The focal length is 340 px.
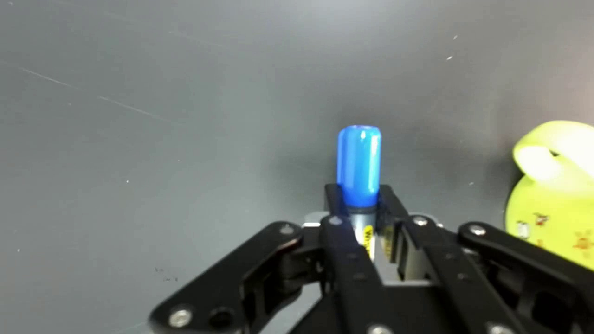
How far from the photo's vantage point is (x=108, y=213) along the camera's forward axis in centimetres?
26.2

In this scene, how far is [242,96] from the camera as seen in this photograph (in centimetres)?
24.0

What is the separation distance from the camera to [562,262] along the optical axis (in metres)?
0.103

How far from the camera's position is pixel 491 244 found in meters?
0.112

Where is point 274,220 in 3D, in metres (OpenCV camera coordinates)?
(-0.018, 0.038, 0.251)

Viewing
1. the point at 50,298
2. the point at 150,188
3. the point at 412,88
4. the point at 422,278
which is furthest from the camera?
the point at 50,298

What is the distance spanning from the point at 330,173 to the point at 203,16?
0.459ft

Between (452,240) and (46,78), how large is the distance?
0.288m

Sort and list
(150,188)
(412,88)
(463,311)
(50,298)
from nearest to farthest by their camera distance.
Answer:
1. (463,311)
2. (412,88)
3. (150,188)
4. (50,298)

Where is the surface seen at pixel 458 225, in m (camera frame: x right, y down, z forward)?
(0.112, 0.040, 0.239)

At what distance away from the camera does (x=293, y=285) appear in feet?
0.398

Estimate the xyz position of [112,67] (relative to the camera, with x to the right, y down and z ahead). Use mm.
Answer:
(-134, -73, 245)

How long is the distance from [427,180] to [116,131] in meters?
0.227

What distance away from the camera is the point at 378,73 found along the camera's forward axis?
229mm

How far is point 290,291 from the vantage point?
0.399ft

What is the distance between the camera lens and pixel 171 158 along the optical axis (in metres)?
0.251

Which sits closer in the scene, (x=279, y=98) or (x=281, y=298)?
(x=281, y=298)

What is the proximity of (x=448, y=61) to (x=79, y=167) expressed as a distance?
276 millimetres

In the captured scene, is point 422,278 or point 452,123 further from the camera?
point 452,123

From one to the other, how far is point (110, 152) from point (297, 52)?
0.514ft

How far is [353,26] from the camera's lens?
226 mm

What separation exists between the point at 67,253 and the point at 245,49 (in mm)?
212
